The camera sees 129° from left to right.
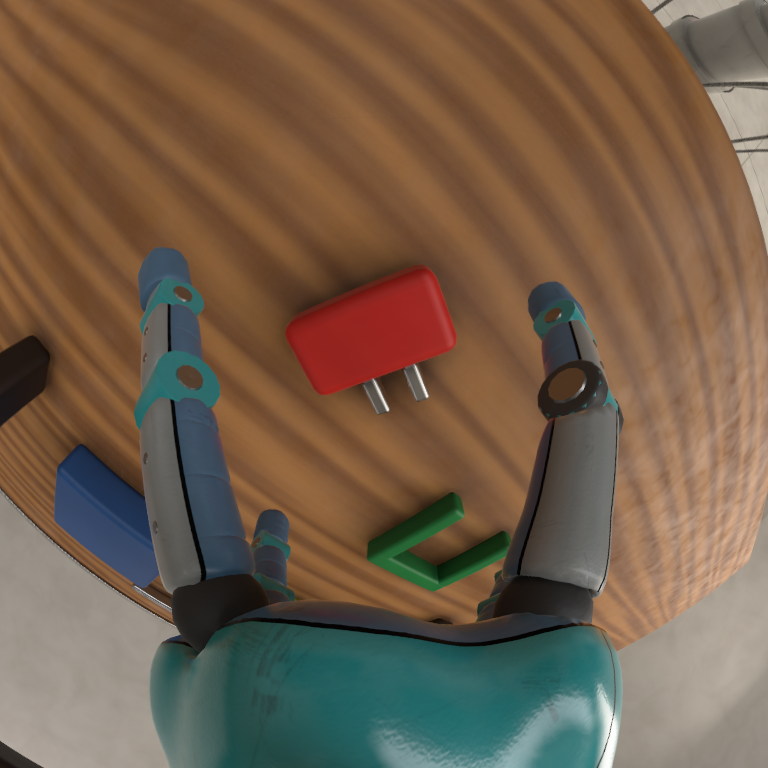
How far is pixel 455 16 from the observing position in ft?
0.371

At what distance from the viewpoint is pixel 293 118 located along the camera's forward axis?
14.8 cm

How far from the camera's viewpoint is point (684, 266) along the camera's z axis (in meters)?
0.177

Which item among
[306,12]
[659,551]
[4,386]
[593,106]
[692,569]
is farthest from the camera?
[692,569]

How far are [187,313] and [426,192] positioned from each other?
15.2 centimetres

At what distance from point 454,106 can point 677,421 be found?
32.5 centimetres

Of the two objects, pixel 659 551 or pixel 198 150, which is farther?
pixel 659 551

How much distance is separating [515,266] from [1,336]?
509 millimetres

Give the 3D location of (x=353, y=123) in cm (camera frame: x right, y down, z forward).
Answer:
(-1.7, -14.5, 15.1)

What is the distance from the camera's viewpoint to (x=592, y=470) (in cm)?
4.7

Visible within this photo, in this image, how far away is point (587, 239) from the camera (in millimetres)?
177

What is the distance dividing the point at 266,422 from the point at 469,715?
24.2cm

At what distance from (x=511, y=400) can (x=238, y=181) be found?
23.1 centimetres

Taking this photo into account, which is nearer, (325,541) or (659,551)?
(325,541)

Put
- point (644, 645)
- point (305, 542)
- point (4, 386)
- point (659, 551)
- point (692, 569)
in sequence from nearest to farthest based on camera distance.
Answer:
point (4, 386), point (305, 542), point (659, 551), point (692, 569), point (644, 645)

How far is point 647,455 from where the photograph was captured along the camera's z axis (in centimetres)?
26.1

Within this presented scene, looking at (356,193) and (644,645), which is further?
(644,645)

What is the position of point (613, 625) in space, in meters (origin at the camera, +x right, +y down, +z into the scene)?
(0.512, 0.539, 0.504)

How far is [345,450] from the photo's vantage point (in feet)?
0.833

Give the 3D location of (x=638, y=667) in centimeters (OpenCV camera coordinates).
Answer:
(251.1, 279.7, 184.3)

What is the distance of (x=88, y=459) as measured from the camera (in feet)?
0.843

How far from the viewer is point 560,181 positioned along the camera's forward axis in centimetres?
16.2

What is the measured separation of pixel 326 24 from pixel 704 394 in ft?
1.391
